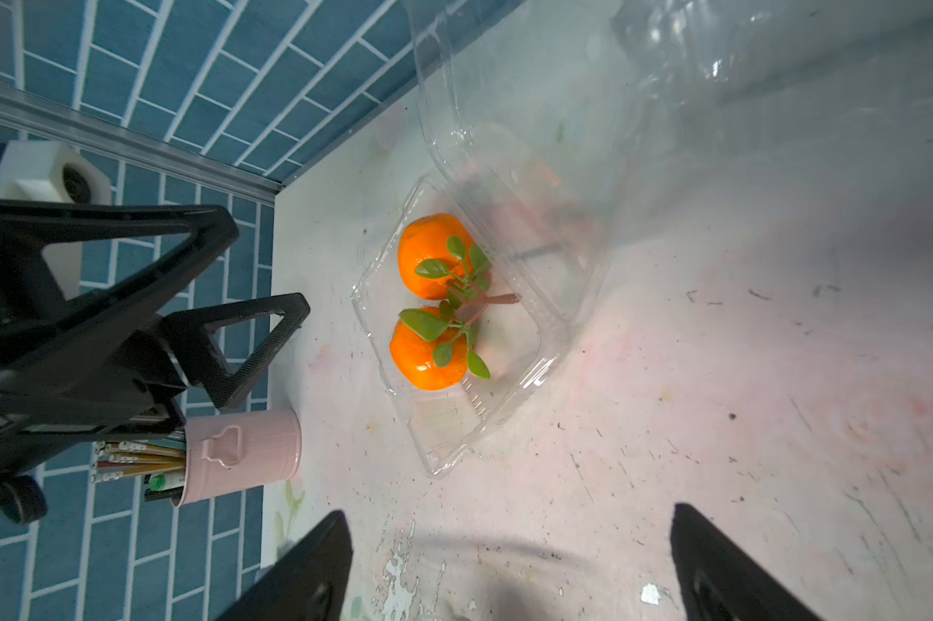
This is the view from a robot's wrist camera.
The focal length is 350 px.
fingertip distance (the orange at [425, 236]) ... 19.6 cm
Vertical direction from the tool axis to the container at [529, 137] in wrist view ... up
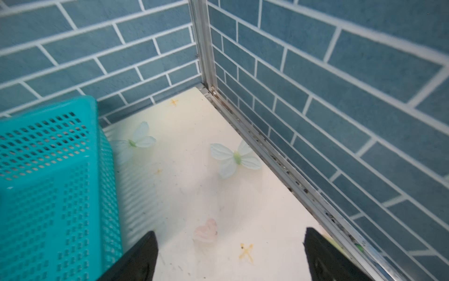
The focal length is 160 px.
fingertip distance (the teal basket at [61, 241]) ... 33.1 cm
